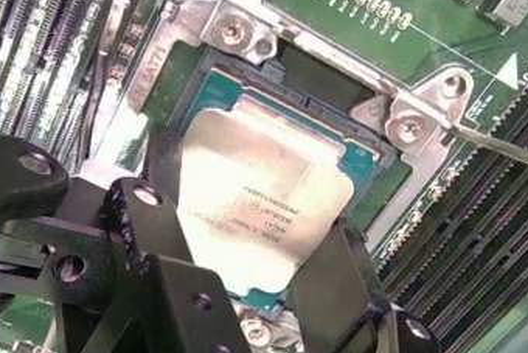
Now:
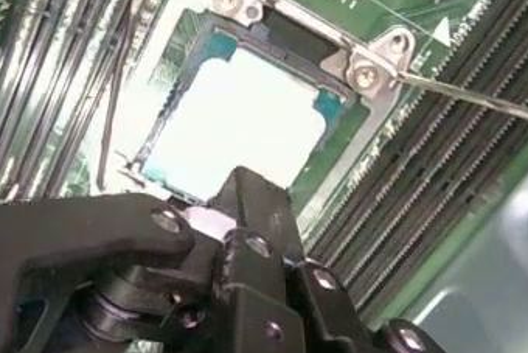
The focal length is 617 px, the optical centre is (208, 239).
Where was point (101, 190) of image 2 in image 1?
hidden
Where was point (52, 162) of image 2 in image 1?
hidden
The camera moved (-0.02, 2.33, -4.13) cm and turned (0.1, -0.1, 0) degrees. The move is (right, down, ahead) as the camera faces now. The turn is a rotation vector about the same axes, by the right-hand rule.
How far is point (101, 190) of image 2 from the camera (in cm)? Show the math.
In image 1: hidden, so can't triangulate
Depth by eye ≈ 20.9 cm
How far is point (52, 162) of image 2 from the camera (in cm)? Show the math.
In image 1: hidden, so can't triangulate
Depth by eye ≈ 20.6 cm
